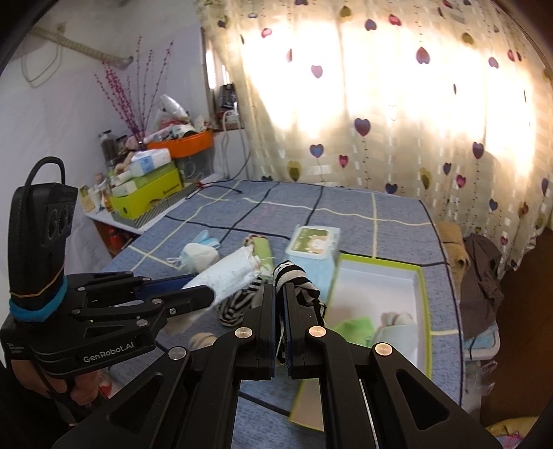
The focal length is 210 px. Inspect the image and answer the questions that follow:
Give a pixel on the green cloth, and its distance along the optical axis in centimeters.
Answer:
[356,328], 25.7 centimeters

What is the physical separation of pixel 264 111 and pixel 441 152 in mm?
623

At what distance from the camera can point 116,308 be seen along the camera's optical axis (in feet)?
0.334

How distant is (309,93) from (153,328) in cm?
73.7

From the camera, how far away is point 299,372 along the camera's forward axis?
0.213 ft

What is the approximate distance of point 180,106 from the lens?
79.8cm

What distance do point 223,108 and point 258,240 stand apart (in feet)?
2.268

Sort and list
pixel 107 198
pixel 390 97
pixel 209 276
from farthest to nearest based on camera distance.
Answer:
pixel 107 198 > pixel 390 97 > pixel 209 276

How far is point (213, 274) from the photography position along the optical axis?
0.547ft

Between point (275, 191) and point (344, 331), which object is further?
point (275, 191)

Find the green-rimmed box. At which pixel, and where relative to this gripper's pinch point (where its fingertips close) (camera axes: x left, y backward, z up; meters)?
(423,294), offset (-0.231, -0.136, -0.056)

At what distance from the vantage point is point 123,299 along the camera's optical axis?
0.463 feet

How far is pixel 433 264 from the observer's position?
339mm

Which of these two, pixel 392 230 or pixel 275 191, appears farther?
pixel 275 191

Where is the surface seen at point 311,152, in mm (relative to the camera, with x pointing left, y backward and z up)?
(-119, -655, 269)

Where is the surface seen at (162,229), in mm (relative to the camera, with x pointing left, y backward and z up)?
(325, -553, 17)

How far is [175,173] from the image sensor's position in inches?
30.13

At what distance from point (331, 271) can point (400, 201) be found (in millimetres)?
431

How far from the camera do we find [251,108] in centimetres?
62.9
